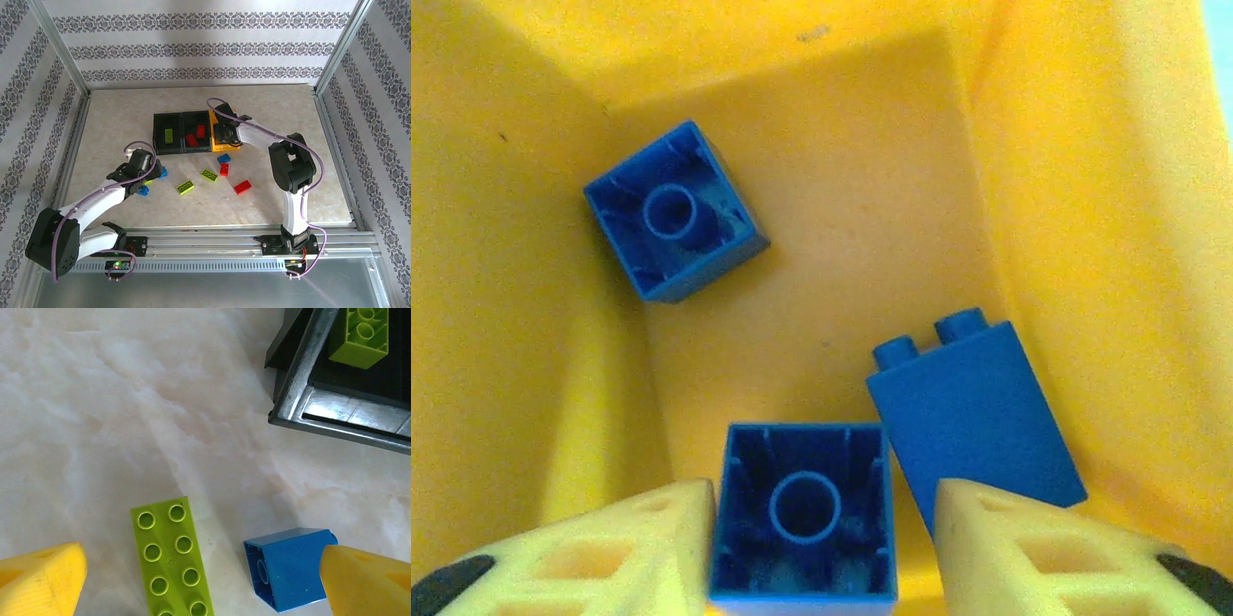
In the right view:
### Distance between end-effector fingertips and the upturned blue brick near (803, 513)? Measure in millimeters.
7 mm

